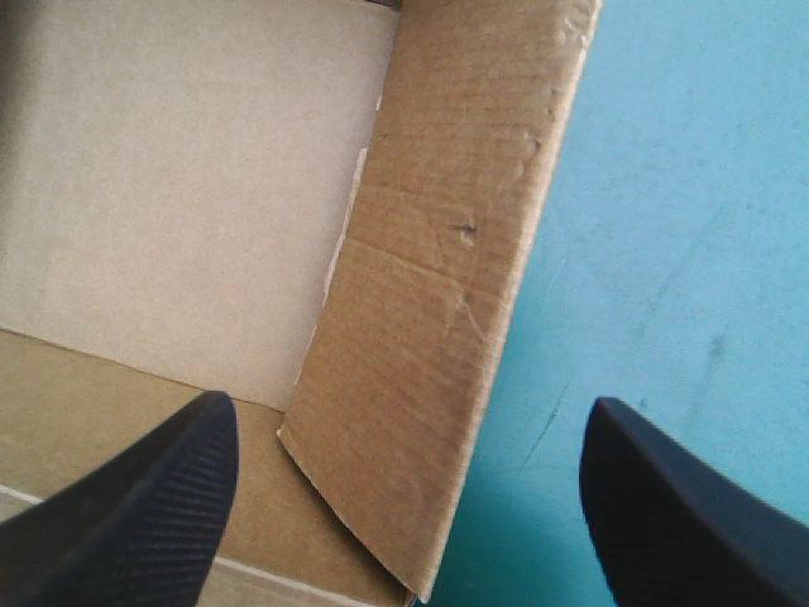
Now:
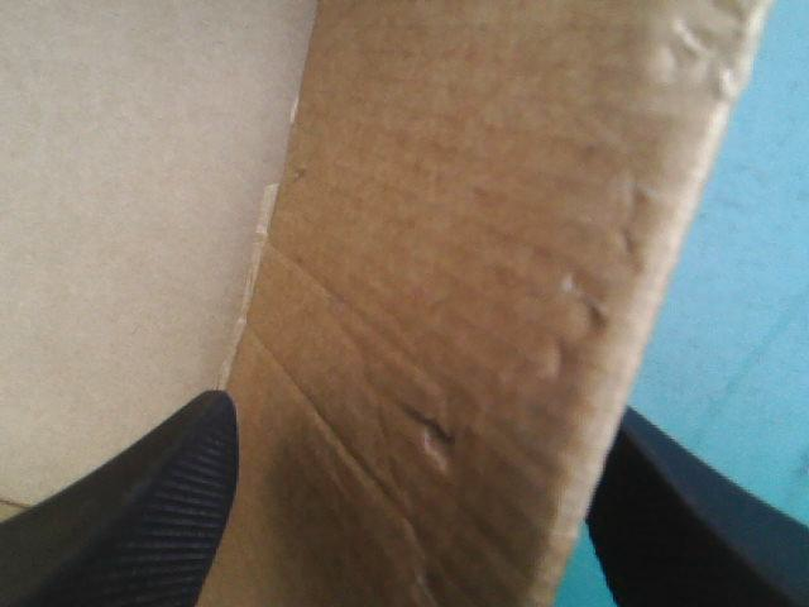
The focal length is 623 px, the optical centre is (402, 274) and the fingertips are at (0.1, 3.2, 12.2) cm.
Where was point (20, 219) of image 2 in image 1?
[190, 183]
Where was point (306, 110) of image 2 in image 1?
[387, 100]
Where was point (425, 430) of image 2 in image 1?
[462, 232]
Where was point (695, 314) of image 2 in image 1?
[636, 242]
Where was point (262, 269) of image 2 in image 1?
[357, 200]
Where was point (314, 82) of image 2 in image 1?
[393, 83]
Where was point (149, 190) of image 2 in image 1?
[276, 163]
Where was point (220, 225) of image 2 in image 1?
[320, 185]
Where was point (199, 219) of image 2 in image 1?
[307, 181]
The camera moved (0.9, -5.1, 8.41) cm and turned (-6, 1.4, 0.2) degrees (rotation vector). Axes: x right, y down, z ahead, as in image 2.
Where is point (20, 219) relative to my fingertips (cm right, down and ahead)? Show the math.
In image 1: (190, 183)
Lens distortion: small
Corrected for the turn = (190, 183) rotated by (6, -1.4, -0.2) degrees = (168, 115)
Parallax in x = 168 - 20 = 148 px
Pixels from centre = 168 - 402 = -234 px
Depth = (focal length * move right - pixels from centre * move ahead) / parallax = (623 * 0.9 - (-234) * 8.41) / 148 = (560.7 - (-1967.94)) / 148 = 2528.64 / 148 = 17.1 cm
Right of the camera = (x - centre x) * depth / focal length = (20 - 402) * 17.1 / 623 = -10.5 cm
Down from the camera = (y - centre y) * depth / focal length = (219 - 274) * 17.1 / 623 = -1.5 cm
From the fingertips = (right, down, depth) - fingertips = (-10.5, -1.5, 17.1) - (0.1, 3.2, 12.2) = (-10.6, -4.7, 4.9) cm
Between the fingers? no
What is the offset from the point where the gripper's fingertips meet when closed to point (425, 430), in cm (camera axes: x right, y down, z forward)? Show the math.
In image 1: (462, 232)
Lens distortion: small
Corrected for the turn = (462, 232) rotated by (6, -1.4, -0.2) degrees = (447, 166)
Parallax in y = 166 - 430 = -264 px
Pixels from centre = 166 - 274 = -108 px
Depth = (focal length * move down - pixels from centre * move ahead) / parallax = (623 * (-5.1) - (-108) * 8.41) / (-264) = (-3177.3 - (-908.28)) / (-264) = -2269.02 / (-264) = 8.6 cm
Right of the camera = (x - centre x) * depth / focal length = (425 - 402) * 8.6 / 623 = 0.3 cm
Down from the camera = (y - centre y) * depth / focal length = (430 - 274) * 8.6 / 623 = 2.2 cm
From the fingertips = (right, down, depth) - fingertips = (0.3, 2.2, 8.6) - (0.1, 3.2, 12.2) = (0.2, -1.0, -3.6) cm
Between the fingers? no
